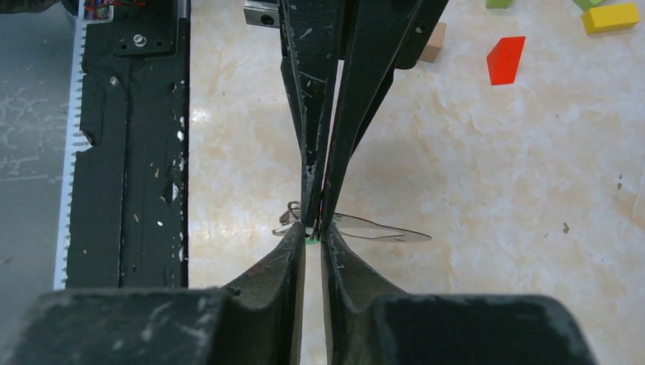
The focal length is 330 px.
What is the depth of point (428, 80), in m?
0.362
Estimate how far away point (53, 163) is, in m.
0.346
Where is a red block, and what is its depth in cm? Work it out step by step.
Pixel: (503, 58)
Endpoints: (487, 55), (519, 63)
Span in pixels = √((519 − 487)² + (63 − 55)²) = 33 px
Actual span ≈ 3.3 cm
Depth = focal length × actual span / span in pixels = 330 × 3.3 / 33 = 33.0 cm
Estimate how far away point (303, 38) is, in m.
0.096
